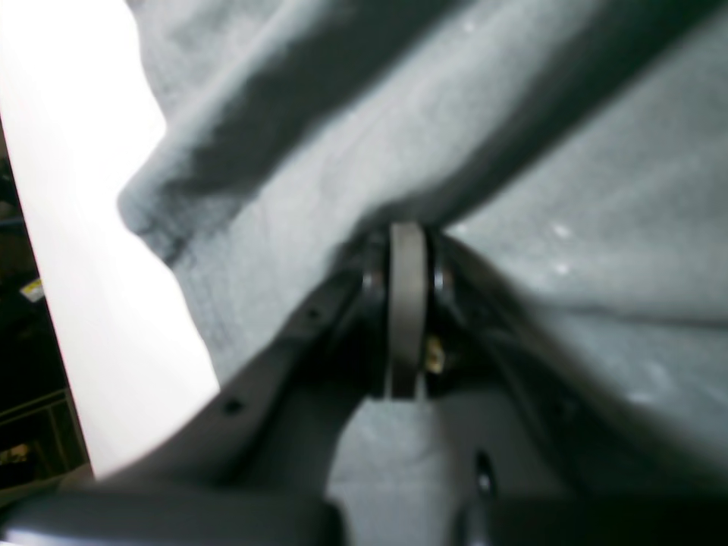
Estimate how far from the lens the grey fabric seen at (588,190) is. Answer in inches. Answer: 3.7 in
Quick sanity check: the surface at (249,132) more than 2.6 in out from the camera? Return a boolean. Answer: True
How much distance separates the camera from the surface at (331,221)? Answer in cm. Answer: 13.1 cm
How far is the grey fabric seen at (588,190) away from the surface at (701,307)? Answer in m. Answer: 0.035 m
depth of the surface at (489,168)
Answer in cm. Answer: 10.5 cm
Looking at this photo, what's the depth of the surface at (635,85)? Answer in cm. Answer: 8.7 cm
